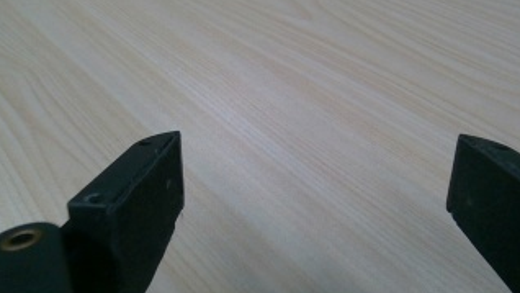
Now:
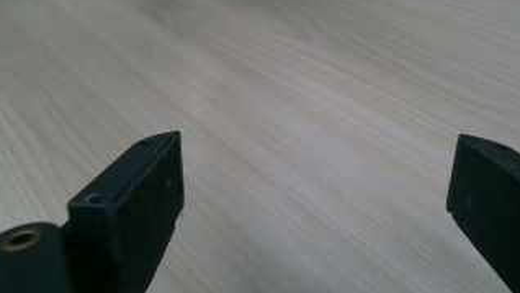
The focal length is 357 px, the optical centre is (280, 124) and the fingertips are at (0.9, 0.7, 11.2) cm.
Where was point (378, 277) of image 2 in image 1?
[384, 268]
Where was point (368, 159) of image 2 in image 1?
[373, 144]
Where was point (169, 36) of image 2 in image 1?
[163, 14]
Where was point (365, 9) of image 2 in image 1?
out of view
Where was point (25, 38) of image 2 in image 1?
[10, 16]
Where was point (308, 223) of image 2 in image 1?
[309, 211]
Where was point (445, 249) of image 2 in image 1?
[454, 239]
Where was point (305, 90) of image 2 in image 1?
[307, 71]
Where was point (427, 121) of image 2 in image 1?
[434, 104]
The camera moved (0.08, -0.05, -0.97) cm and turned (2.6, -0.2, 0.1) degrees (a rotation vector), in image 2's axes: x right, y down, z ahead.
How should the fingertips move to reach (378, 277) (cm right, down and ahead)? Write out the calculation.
Match in image 1: (384, 268)
Lens distortion: small
With the camera's turn undone = (384, 268) rotated by (-2.6, 0.2, -0.1) degrees = (388, 287)
Shift in x = 388 - 378 = 10 px
Pixels from centre = 388 - 280 = 108 px
Depth = (focal length × move right - pixels from centre × move ahead) / shift = (357 × 0.08 - 108 × (-0.97)) / 10 = (28.56 - (-104.76)) / 10 = 133.32 / 10 = 13.3 cm
Right of the camera = (x - centre x) × depth / focal length = (378 - 280) × 13.3 / 357 = 3.7 cm
Down from the camera = (y - centre y) × depth / focal length = (277 - 124) × 13.3 / 357 = 5.7 cm
From the fingertips = (right, down, depth) - fingertips = (3.7, 5.7, 13.3) - (0.9, 0.7, 11.2) = (2.8, 5.0, 2.1) cm
Would closing now pinch that exact spot? no
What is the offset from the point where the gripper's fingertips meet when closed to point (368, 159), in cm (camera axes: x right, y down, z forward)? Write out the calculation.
Match in image 1: (373, 144)
Lens distortion: small
With the camera's turn undone = (373, 144) rotated by (-2.6, 0.2, -0.1) degrees = (375, 160)
Shift in x = 375 - 368 = 7 px, too small to triangulate
Depth by eye ≈ 18.2 cm
Right of the camera = (x - centre x) × depth / focal length = (368 - 280) × 18.2 / 357 = 4.5 cm
Down from the camera = (y - centre y) × depth / focal length = (159 - 124) × 18.2 / 357 = 1.8 cm
From the fingertips = (right, down, depth) - fingertips = (4.5, 1.8, 18.2) - (0.9, 0.7, 11.2) = (3.6, 1.1, 7.0) cm
Would closing now pinch that exact spot? no
